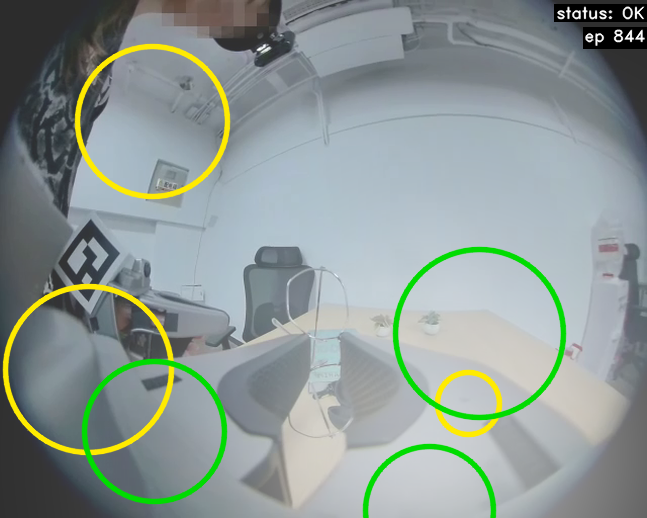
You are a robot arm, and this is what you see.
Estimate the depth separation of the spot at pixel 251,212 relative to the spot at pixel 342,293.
486 mm
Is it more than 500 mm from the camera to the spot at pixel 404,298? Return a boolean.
True
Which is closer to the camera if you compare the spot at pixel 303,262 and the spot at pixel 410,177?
The spot at pixel 410,177
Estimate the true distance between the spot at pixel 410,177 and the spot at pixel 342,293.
913 mm
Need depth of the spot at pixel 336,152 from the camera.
1112 mm
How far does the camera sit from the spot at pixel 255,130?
1637 mm
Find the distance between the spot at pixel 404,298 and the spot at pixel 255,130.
2578 mm
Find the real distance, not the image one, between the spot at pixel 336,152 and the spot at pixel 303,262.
943 mm
